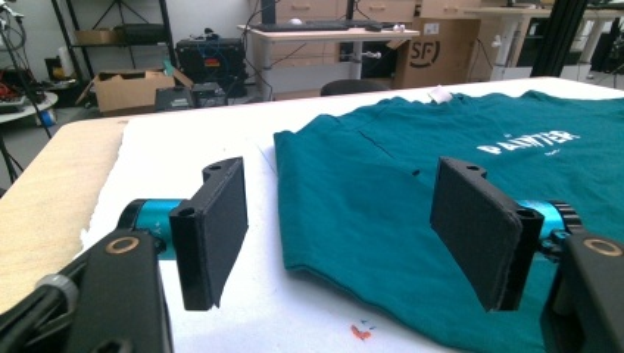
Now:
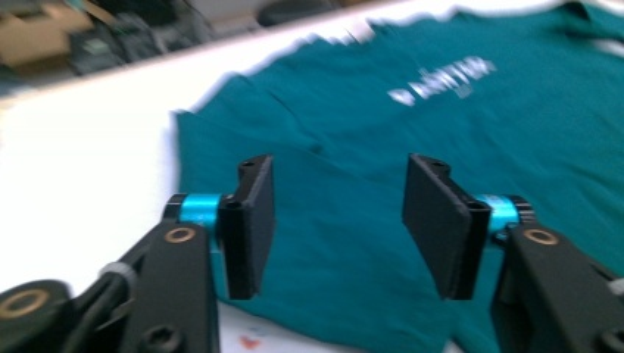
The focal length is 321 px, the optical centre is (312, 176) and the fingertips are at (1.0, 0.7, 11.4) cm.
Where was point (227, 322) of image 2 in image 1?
[335, 311]
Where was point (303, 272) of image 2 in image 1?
[412, 276]
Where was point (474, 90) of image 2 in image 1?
[565, 154]
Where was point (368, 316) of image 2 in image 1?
[491, 327]
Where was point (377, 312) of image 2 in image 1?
[501, 325]
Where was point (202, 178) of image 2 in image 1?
[309, 184]
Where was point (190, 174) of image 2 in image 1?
[299, 179]
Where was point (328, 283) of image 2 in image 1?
[440, 289]
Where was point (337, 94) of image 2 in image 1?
[423, 141]
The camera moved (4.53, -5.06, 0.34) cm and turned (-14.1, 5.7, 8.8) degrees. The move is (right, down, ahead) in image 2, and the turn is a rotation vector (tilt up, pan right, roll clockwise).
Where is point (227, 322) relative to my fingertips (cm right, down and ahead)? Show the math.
Same point in image 1: (335, 311)
Lens distortion: small
Corrected for the turn = (335, 311) rotated by (14.1, -5.7, -8.8) degrees = (316, 223)
Disparity in y = 223 - 322 = -99 px
Pixels from centre = 223 - 176 = 47 px
Depth = (focal length × move down - pixels from centre × move ahead) / disparity = (321 × (-5.06) - 47 × 0.34) / (-99) = (-1624.26 - 15.98) / (-99) = -1640.24 / (-99) = 16.6 cm
Right of the camera = (x - centre x) × depth / focal length = (227 - 312) × 16.6 / 321 = -4.4 cm
Down from the camera = (y - centre y) × depth / focal length = (322 - 176) × 16.6 / 321 = 7.6 cm
From the fingertips = (right, down, depth) - fingertips = (-4.4, 7.6, 16.6) - (1.0, 0.7, 11.4) = (-5.4, 6.9, 5.2) cm
Would the fingertips close on that exact spot? no
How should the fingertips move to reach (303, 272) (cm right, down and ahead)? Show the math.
Same point in image 1: (412, 276)
Lens distortion: small
Corrected for the turn = (412, 276) rotated by (14.1, -5.7, -8.8) degrees = (382, 180)
Disparity in y = 180 - 272 = -92 px
Pixels from centre = 180 - 176 = 4 px
Depth = (focal length × move down - pixels from centre × move ahead) / disparity = (321 × (-5.06) - 4 × 0.34) / (-92) = (-1624.26 - 1.36) / (-92) = -1625.62 / (-92) = 17.7 cm
Right of the camera = (x - centre x) × depth / focal length = (303 - 312) × 17.7 / 321 = -0.5 cm
Down from the camera = (y - centre y) × depth / focal length = (272 - 176) × 17.7 / 321 = 5.3 cm
From the fingertips = (right, down, depth) - fingertips = (-0.5, 5.3, 17.7) - (1.0, 0.7, 11.4) = (-1.5, 4.6, 6.3) cm
Would the fingertips close on that exact spot? no
